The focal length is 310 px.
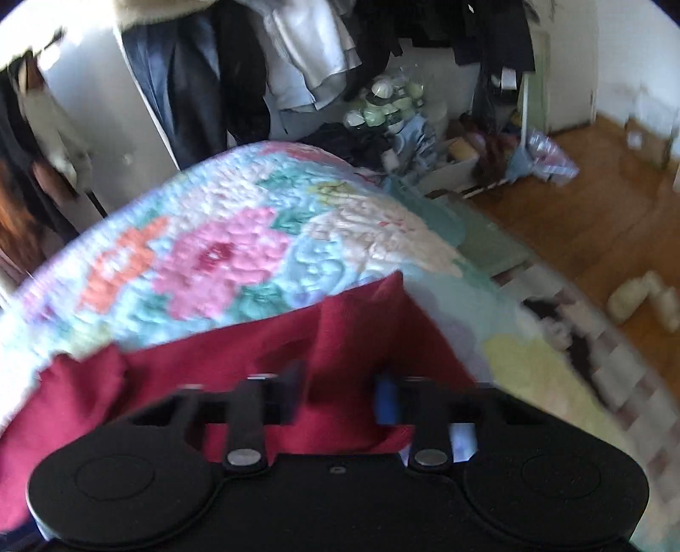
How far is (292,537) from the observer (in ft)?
0.126

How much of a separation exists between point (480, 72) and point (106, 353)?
157.3 centimetres

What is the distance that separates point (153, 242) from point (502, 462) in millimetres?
426

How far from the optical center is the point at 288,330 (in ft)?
0.654

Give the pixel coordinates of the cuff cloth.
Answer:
[344, 361]

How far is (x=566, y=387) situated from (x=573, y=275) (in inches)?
37.59

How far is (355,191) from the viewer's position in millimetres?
347

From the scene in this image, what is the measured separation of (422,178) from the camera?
110.1 centimetres

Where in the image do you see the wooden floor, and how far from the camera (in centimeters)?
[595,221], 97.7 centimeters

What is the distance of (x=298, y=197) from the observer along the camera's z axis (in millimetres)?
343

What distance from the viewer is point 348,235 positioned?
0.275 metres

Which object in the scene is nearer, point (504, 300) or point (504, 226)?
point (504, 300)

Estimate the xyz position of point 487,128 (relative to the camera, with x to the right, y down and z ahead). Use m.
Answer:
(0.660, -0.729, 1.136)

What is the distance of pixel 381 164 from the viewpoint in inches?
38.70

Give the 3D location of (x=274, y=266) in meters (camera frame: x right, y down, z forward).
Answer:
(-0.053, -0.025, 0.270)

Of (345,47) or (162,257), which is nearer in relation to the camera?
(162,257)

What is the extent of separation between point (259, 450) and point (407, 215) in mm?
291

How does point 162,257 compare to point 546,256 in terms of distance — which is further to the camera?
point 546,256

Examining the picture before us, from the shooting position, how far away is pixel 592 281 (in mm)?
812
